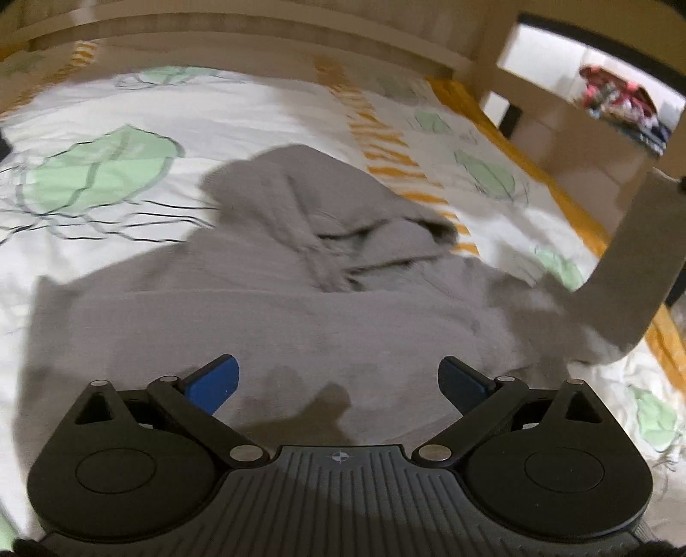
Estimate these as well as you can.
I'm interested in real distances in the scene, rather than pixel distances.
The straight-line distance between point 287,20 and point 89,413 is 117 centimetres.
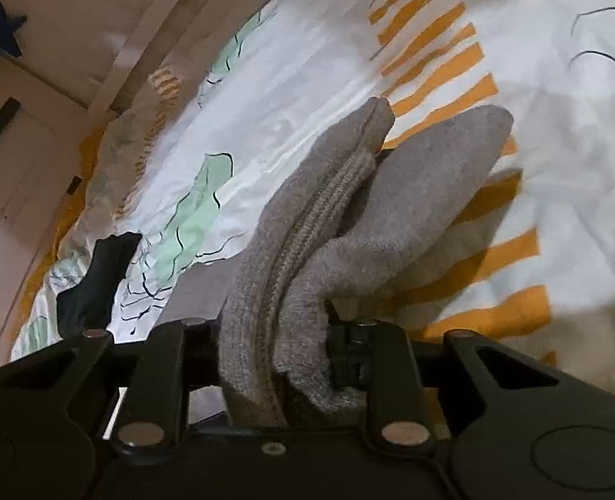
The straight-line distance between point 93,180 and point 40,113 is 42 centimetres.
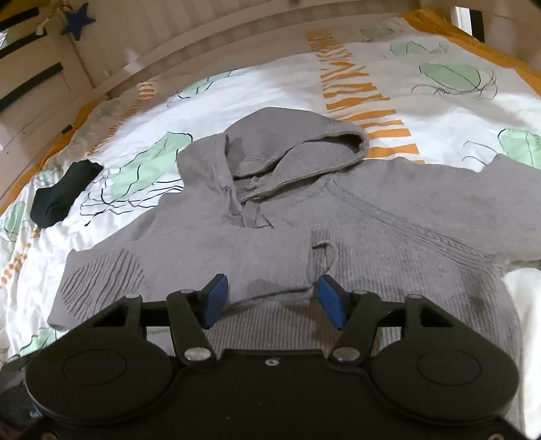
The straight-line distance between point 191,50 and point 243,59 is 40 centimetres.
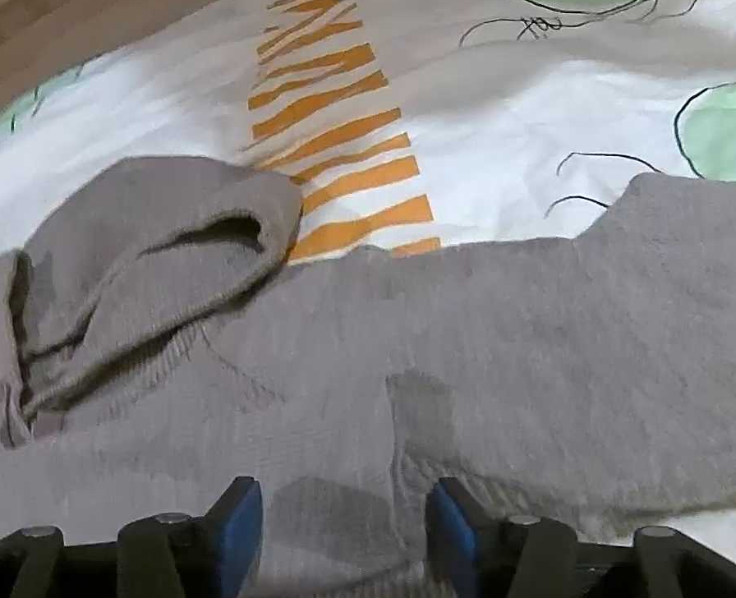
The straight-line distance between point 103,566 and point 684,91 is 31 centimetres.
